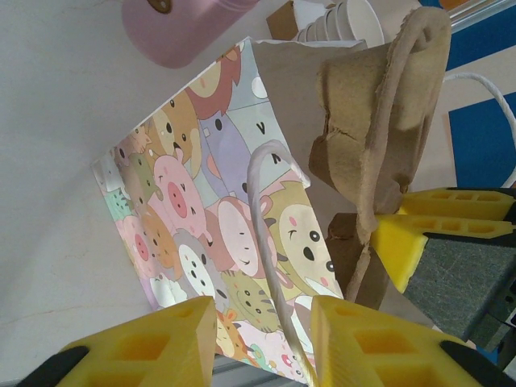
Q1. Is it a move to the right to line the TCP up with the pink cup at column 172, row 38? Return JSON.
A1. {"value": false}

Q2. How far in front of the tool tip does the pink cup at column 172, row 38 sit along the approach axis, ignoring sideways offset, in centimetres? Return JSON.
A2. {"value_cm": 33.3}

